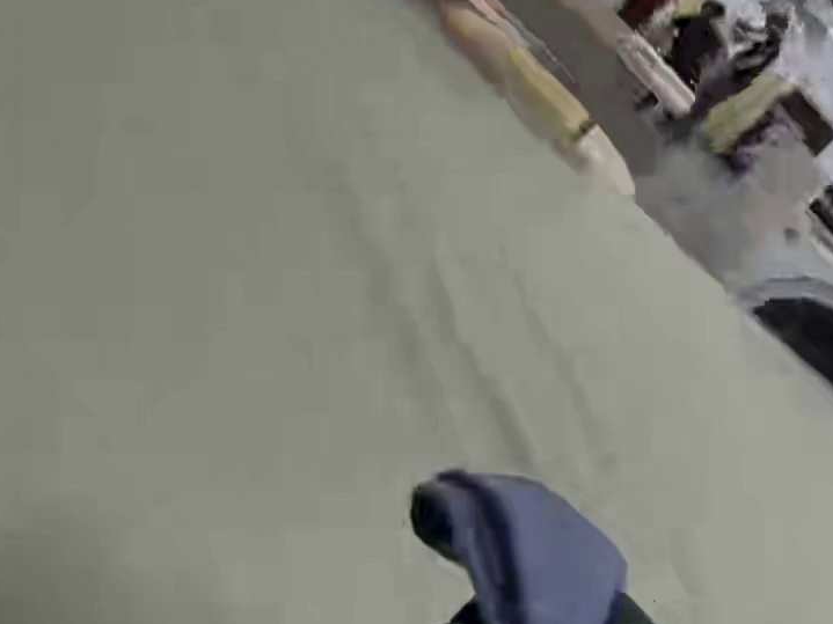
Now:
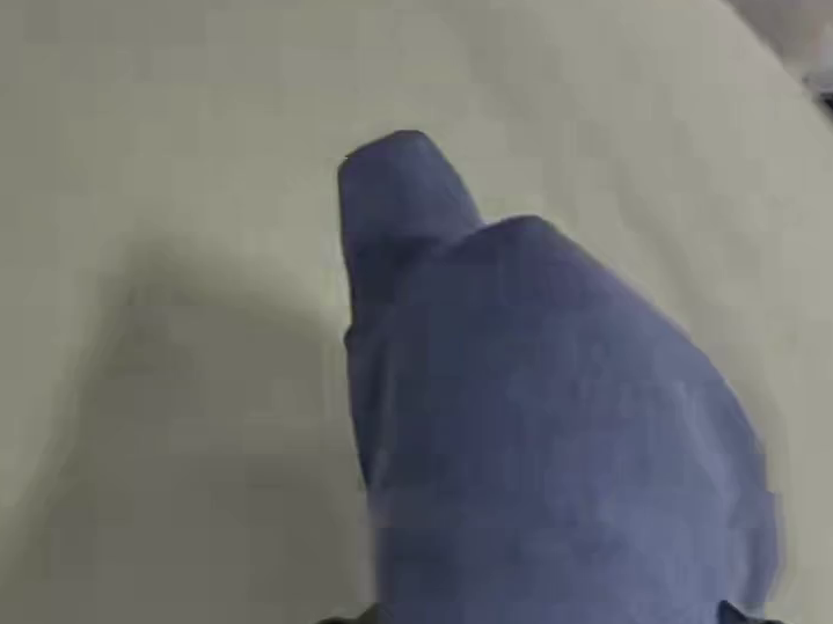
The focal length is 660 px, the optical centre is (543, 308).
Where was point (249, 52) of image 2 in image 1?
[192, 293]
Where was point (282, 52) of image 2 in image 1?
[216, 294]
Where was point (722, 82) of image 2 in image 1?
[628, 303]
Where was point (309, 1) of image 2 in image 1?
[242, 253]
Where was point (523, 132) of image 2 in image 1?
[406, 358]
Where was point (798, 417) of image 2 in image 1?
[660, 593]
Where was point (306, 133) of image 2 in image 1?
[227, 356]
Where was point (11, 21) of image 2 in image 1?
[27, 255]
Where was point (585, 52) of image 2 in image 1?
[480, 287]
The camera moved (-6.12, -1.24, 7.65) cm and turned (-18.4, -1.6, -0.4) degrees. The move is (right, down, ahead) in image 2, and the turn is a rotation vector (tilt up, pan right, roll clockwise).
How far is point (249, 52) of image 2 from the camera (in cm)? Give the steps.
Same point in image 1: (192, 293)
Lens distortion: too large to triangulate
Estimated depth ~ 20.7 cm
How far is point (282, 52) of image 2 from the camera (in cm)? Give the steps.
Same point in image 1: (216, 294)
Lens distortion: too large to triangulate
Estimated depth ~ 21.8 cm
